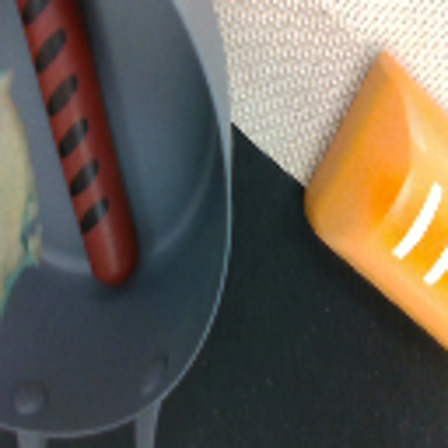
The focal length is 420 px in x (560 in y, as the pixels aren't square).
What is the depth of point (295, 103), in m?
0.159
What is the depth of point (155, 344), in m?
0.167
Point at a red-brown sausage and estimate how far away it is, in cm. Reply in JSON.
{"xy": [54, 29], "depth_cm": 15.3}
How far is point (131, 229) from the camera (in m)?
0.184
